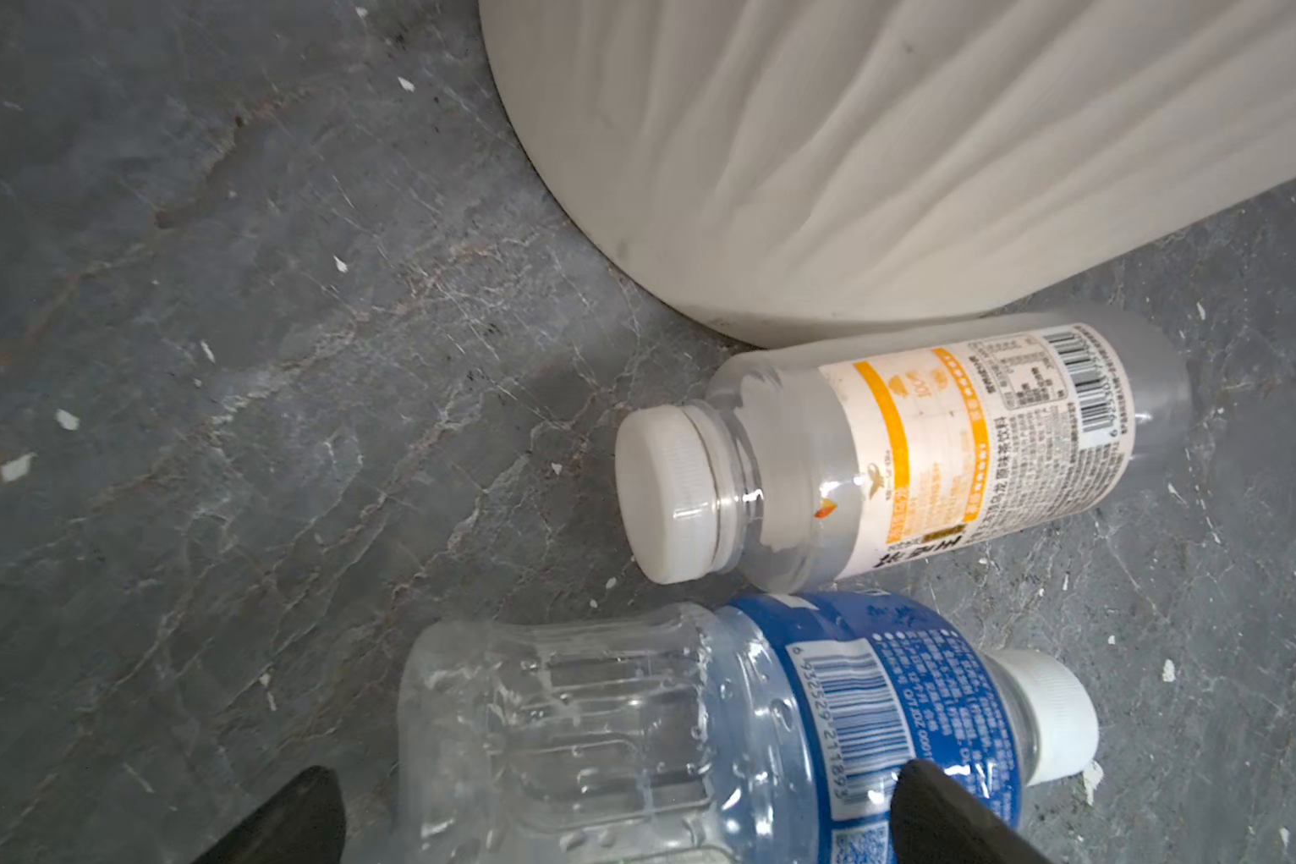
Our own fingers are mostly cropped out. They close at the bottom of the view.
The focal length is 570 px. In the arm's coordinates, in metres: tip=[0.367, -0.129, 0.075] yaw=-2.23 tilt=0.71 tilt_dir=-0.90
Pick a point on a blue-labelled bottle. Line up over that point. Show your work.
Blue-labelled bottle: at (651, 770)
Spot straight below the gripper: (613, 806)
Gap right in the image ≈ 0.008 m
Gap up in the image ≈ 0.005 m
Image right, in the arm's axes = (cos(yaw), sin(yaw)) = (cos(-2.23), sin(-2.23)) = (-0.612, -0.790)
Image up, in the arm's axes = (-sin(yaw), cos(yaw)) = (0.790, -0.612)
Move = gap right · image right + gap up · image up = 0.008 · (-0.612, -0.790) + 0.005 · (0.790, -0.612) = (-0.001, -0.009) m
New position = tip + move = (0.367, -0.129) + (-0.001, -0.009) = (0.366, -0.138) m
Length of the move = √((-0.001)² + (-0.009)²) = 0.009 m
Lined up already (within 0.02 m)? 0.009 < 0.02, so yes
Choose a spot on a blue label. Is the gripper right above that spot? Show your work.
Blue label: at (894, 689)
Spot straight below the gripper: (613, 806)
Gap right in the image ≈ 0.058 m
Gap up in the image ≈ 0.016 m
Image right, in the arm's axes = (cos(yaw), sin(yaw)) = (cos(-2.23), sin(-2.23)) = (-0.612, -0.790)
Image up, in the arm's axes = (-sin(yaw), cos(yaw)) = (0.790, -0.612)
Move = gap right · image right + gap up · image up = 0.058 · (-0.612, -0.790) + 0.016 · (0.790, -0.612) = (-0.023, -0.056) m
New position = tip + move = (0.367, -0.129) + (-0.023, -0.056) = (0.344, -0.185) m
Length of the move = √((-0.023)² + (-0.056)²) = 0.061 m
Lined up (within 0.02 m)? 0.061 ≥ 0.02, so no
